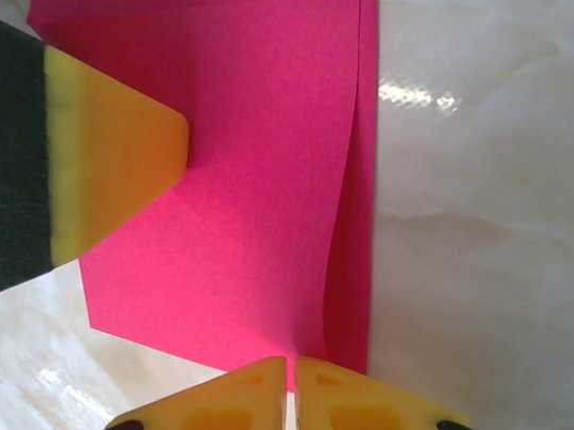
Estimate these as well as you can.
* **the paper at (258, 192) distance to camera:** 3.7 inches
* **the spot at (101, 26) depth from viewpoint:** 4.1 inches
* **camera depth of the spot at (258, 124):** 3.5 inches
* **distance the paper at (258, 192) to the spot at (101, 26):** 2.3 inches
